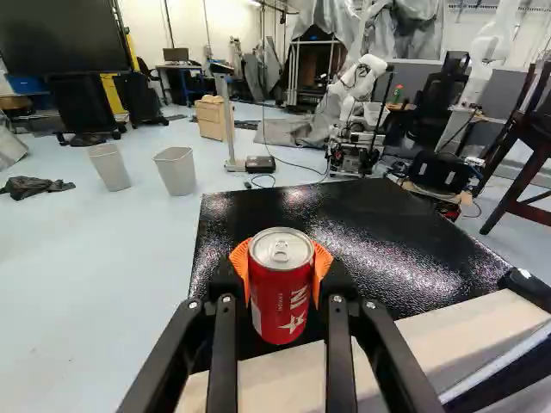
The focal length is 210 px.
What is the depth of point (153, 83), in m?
5.477
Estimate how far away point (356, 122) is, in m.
2.226
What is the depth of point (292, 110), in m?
5.488
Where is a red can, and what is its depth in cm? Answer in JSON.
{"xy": [280, 251], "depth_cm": 17.0}
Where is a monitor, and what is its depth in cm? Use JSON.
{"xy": [173, 55], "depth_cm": 511.6}
